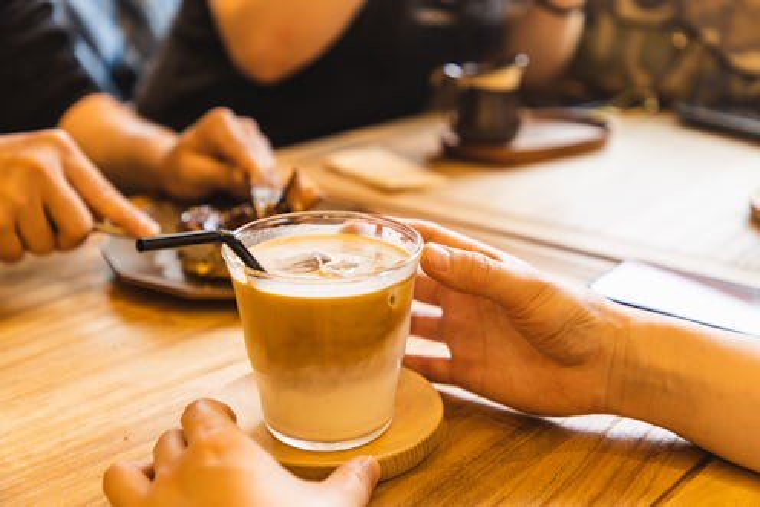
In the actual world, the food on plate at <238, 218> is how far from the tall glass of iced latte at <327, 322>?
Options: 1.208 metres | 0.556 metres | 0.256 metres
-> 0.256 metres
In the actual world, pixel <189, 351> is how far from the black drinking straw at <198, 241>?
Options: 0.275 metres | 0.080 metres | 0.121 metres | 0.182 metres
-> 0.121 metres
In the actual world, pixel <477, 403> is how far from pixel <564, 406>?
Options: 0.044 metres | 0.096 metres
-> 0.044 metres
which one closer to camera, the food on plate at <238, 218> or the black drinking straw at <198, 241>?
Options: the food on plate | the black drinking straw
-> the black drinking straw
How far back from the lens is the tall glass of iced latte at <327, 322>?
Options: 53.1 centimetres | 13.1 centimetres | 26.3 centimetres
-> 53.1 centimetres
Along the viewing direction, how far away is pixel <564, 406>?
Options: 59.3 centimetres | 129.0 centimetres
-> 59.3 centimetres
